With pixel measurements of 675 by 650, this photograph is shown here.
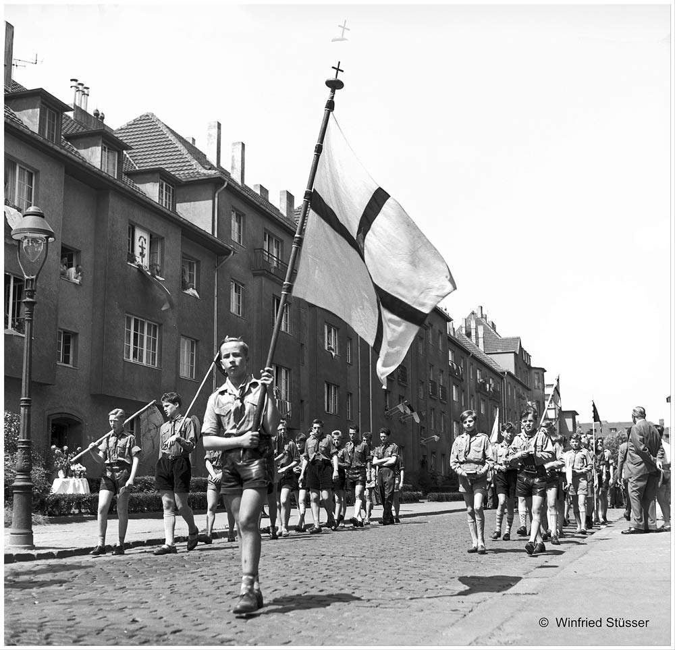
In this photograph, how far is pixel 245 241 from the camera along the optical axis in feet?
112

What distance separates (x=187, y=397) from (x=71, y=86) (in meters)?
13.5

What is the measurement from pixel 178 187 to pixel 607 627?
29.8 metres

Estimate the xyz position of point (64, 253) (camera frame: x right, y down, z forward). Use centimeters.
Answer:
(-770, -202, 2420)

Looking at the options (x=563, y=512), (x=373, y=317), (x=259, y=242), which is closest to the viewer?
(x=373, y=317)

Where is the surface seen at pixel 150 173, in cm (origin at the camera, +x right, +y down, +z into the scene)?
(-652, -527, 2991)

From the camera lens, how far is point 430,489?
155 feet

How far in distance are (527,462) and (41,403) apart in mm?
15035

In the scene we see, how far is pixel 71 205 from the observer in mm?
24297

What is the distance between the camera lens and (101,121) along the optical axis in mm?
33656

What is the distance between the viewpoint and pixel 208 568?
28.6ft

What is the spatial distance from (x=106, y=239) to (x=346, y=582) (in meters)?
19.4

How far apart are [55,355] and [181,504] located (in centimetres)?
1287

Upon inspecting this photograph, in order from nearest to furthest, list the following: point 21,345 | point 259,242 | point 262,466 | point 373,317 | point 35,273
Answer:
1. point 262,466
2. point 373,317
3. point 35,273
4. point 21,345
5. point 259,242

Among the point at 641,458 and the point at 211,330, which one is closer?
the point at 641,458

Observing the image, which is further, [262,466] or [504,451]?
[504,451]

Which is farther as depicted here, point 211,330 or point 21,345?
point 211,330

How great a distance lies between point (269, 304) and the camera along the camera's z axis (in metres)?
34.8

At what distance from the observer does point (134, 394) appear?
25.7 m

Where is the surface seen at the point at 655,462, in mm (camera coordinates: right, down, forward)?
(5007, 2171, 13539)

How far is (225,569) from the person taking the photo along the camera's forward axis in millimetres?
8664

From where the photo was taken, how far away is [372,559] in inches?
388

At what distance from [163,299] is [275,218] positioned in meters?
10.4
